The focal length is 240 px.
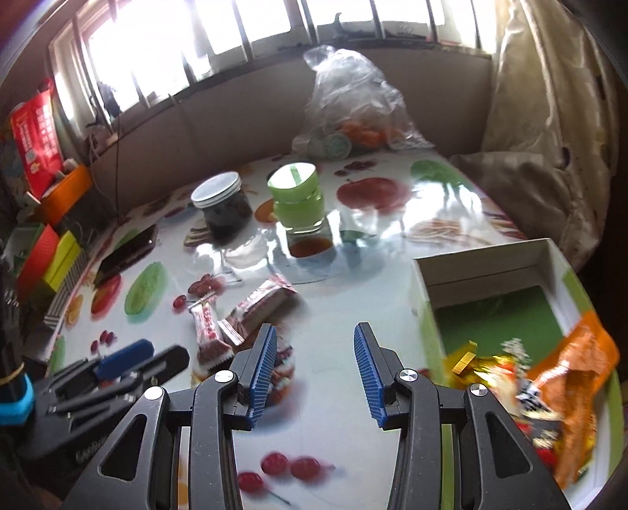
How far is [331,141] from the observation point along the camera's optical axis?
37.4cm

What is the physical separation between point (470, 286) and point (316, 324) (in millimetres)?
133

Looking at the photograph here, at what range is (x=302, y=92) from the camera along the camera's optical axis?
1.326 feet

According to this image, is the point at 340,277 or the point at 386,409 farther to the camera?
the point at 340,277

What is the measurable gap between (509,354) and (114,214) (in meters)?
0.83

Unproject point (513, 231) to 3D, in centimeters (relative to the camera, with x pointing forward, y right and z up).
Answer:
(20.0, 22.6, 4.0)

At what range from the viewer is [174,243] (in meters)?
0.33

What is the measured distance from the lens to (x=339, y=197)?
305mm

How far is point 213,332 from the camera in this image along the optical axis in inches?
7.17

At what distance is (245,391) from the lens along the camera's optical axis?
7.2 cm

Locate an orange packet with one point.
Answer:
(577,353)

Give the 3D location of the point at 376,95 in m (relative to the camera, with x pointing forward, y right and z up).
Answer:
(0.285, 0.093, 0.255)

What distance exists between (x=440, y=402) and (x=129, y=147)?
2.345 ft

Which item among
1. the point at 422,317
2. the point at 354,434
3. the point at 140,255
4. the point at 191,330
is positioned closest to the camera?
the point at 354,434

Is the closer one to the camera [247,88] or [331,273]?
[331,273]

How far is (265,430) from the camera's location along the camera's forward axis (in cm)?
13.7

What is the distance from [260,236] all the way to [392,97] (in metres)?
0.28

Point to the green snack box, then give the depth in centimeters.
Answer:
(422,298), 14.6 centimeters

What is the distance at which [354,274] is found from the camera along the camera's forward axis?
0.21 metres

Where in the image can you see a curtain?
[550,129]
